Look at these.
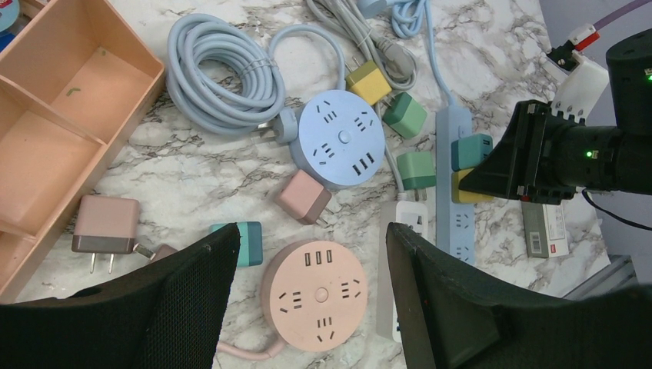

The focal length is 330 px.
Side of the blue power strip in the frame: right.
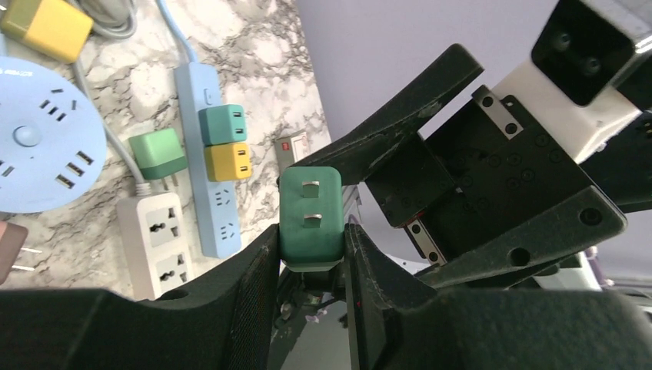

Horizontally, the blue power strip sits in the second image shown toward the left.
